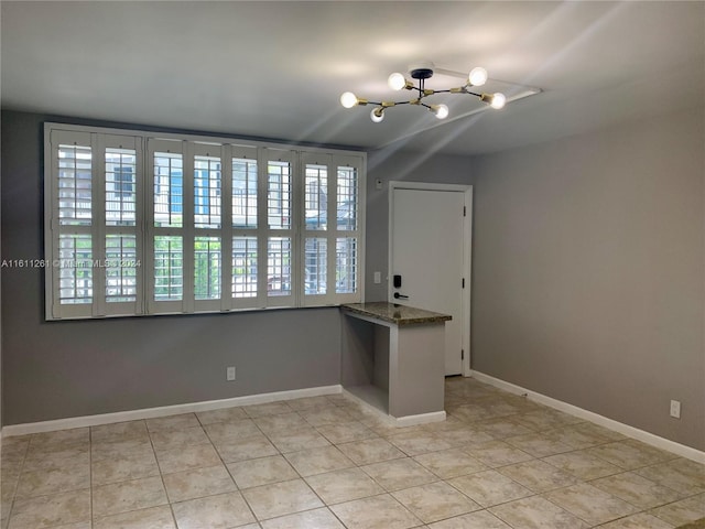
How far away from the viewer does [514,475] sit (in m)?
3.16

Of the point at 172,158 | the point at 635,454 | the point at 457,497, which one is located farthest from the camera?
the point at 172,158

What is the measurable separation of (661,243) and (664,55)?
61.7 inches

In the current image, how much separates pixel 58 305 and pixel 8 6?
242 cm

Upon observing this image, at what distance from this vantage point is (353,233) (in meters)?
4.89

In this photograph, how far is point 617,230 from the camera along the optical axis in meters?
3.90

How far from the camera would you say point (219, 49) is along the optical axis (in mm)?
2438

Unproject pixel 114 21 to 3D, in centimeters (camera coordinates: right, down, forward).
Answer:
(-102, -104, 216)

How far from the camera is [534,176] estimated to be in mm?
4668

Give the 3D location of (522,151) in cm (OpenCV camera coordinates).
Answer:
(162, -108, 480)

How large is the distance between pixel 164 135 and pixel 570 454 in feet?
12.8

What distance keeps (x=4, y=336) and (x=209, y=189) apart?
1876 mm

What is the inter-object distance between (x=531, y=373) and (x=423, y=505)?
92.3 inches

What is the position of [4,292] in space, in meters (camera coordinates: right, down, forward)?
(-2.55, 0.21, 3.69)

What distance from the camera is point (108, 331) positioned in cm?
402

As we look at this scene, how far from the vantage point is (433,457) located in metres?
3.41

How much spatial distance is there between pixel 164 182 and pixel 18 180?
3.33 feet

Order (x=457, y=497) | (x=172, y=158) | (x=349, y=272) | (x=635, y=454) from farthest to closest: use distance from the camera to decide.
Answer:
(x=349, y=272) → (x=172, y=158) → (x=635, y=454) → (x=457, y=497)

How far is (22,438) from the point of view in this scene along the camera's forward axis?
3697 millimetres

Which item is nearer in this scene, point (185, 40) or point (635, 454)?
point (185, 40)

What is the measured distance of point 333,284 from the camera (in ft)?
15.8

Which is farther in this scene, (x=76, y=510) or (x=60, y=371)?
(x=60, y=371)
